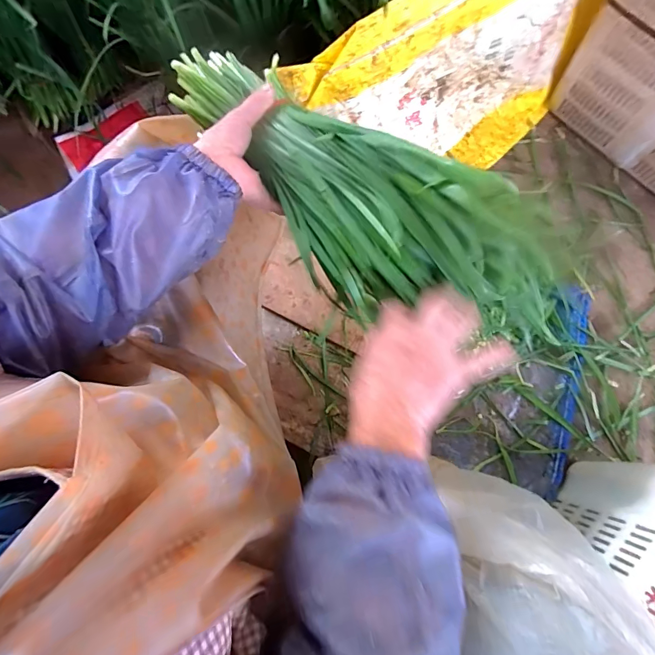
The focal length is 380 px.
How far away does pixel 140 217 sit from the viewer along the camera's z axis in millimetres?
304

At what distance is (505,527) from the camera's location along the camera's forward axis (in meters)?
0.338

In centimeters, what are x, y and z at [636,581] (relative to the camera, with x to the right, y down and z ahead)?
(32.0, 26.3, 39.6)

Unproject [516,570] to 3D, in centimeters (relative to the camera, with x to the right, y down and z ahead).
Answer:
(14.8, 19.0, 30.0)

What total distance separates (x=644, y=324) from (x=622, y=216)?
0.233 meters

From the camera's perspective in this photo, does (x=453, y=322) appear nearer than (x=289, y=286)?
Yes

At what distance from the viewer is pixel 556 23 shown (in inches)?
25.02

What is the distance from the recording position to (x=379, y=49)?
0.538 meters

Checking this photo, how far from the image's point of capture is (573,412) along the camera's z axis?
689 mm

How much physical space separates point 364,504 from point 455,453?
19.19 inches

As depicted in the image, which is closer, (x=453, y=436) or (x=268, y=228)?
(x=268, y=228)

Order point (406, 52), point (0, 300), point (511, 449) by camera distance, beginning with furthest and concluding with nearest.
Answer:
point (511, 449) > point (406, 52) > point (0, 300)

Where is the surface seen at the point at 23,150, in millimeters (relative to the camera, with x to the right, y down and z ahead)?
(-684, -400, 861)

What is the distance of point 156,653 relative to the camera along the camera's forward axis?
163 mm

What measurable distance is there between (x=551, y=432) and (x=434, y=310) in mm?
503

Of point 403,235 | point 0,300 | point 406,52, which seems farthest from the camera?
point 406,52

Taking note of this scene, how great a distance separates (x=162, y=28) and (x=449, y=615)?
0.824 m

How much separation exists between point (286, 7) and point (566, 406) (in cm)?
84.7

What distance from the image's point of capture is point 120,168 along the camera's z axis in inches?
12.11

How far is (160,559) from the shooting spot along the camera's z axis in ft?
0.669

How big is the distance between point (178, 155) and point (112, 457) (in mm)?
247

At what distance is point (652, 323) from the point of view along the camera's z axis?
730 millimetres

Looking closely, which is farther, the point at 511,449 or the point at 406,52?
the point at 511,449
